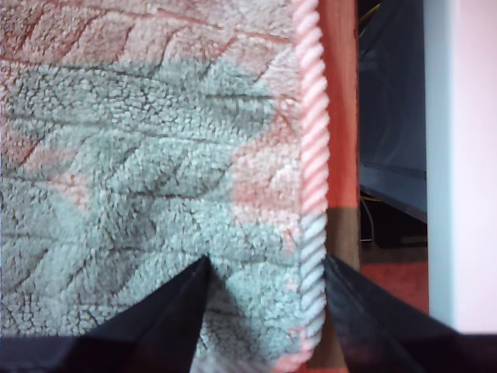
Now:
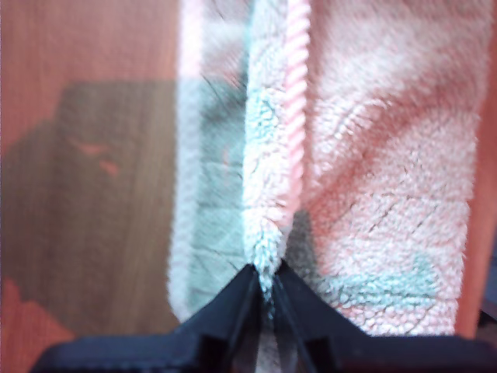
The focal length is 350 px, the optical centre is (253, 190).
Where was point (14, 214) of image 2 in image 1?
out of view
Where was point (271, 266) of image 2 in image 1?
moved
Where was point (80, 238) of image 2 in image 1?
out of view
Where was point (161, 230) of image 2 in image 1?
out of view
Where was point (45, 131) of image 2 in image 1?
out of view
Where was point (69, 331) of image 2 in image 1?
out of view
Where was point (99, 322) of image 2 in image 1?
out of view
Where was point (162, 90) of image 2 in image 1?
out of view
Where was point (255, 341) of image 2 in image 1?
on the gripper
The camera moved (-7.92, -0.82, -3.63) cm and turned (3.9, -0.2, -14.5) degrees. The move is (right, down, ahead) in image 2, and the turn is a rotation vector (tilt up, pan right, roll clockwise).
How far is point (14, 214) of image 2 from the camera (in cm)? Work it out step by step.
Same point in image 1: out of view, so can't triangulate
Estimated depth: about 16.9 cm
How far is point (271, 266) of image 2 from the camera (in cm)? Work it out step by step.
Same point in image 1: it moved, so can't triangulate
Estimated depth: about 11.8 cm
